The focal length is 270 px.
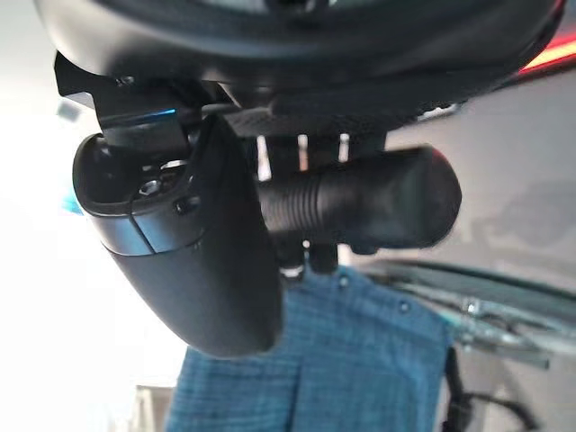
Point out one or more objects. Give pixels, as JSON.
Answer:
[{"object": "black push handle", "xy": [379, 209]}]

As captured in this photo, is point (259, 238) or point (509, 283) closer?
point (259, 238)

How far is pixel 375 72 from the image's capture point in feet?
0.160

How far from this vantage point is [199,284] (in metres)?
0.064

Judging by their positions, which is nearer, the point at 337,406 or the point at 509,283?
the point at 337,406

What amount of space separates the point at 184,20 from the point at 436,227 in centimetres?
7.7

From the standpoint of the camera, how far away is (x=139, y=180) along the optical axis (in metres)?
0.058

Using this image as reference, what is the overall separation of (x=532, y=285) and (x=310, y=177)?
325mm

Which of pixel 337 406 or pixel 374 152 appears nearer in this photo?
pixel 374 152

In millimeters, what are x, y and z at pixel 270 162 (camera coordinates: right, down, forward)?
(-7, -25, 106)

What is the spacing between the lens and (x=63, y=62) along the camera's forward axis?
0.170ft

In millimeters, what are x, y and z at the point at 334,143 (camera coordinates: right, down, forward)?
(18, -31, 103)

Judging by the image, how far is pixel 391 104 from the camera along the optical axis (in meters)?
0.056

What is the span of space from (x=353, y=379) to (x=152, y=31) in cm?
23.7

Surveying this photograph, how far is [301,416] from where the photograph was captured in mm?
189

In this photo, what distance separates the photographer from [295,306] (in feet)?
0.681

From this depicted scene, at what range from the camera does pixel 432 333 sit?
25.0 centimetres

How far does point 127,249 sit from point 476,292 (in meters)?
0.316
